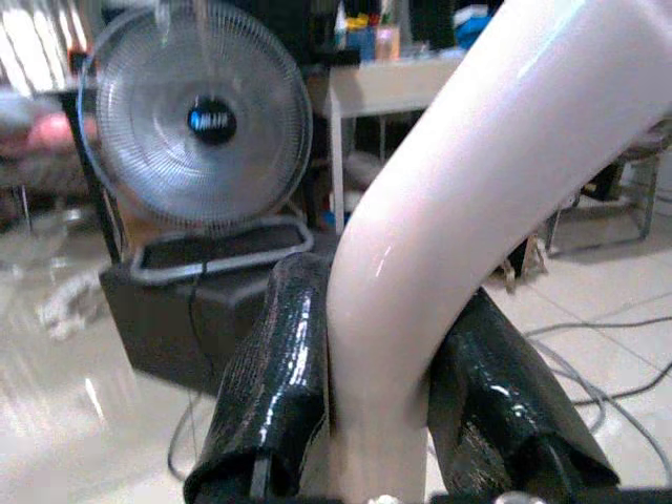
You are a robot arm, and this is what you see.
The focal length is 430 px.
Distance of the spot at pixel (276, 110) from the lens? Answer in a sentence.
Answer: It's about 0.881 m away.
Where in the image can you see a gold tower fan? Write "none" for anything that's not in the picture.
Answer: none
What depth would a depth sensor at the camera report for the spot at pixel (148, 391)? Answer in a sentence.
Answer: It's about 1.002 m away.
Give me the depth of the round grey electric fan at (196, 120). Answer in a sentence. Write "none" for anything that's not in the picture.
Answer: I'd say 0.799 m.
